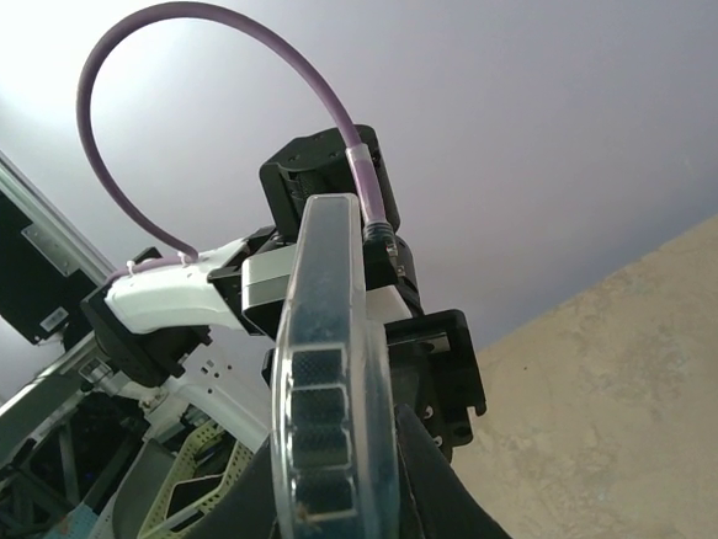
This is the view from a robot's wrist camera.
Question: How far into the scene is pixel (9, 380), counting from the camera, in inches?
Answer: Approx. 134.5 in

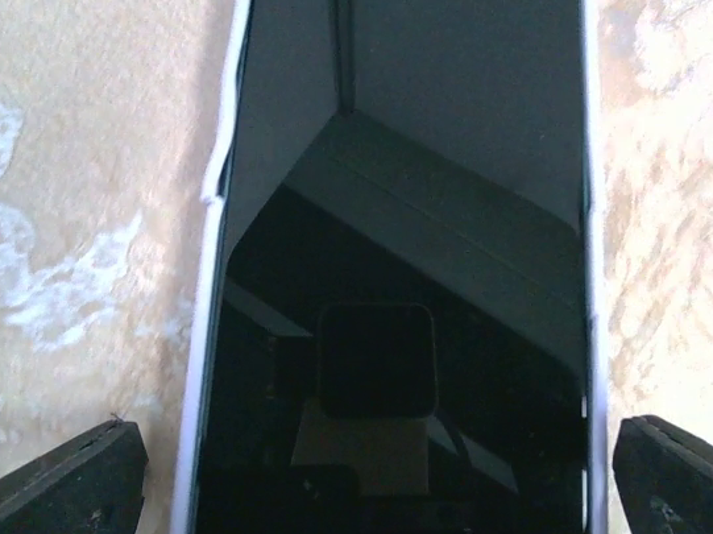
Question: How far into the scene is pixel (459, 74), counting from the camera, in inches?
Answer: Approx. 4.2 in

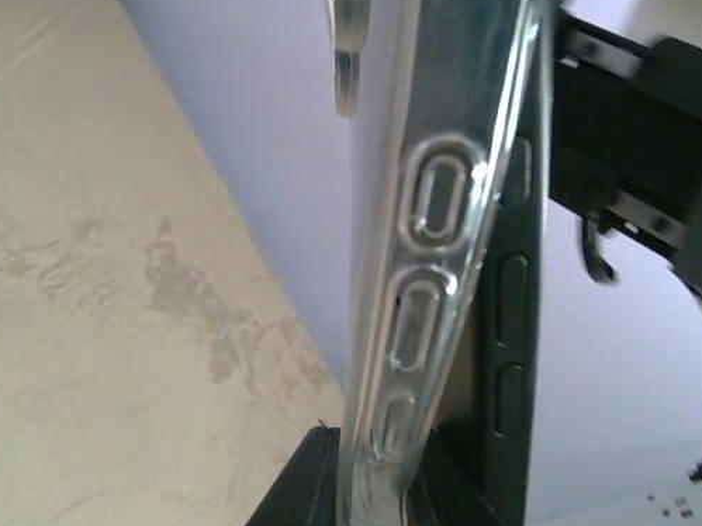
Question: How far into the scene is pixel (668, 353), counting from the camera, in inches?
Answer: Approx. 28.0 in

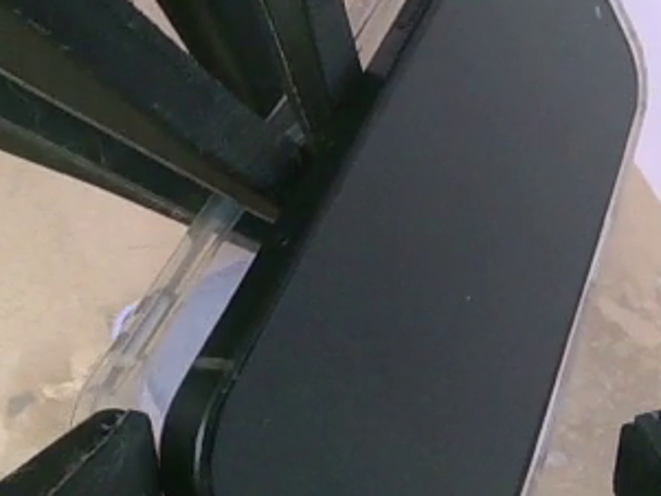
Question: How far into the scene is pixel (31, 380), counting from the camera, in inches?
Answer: Approx. 13.0 in

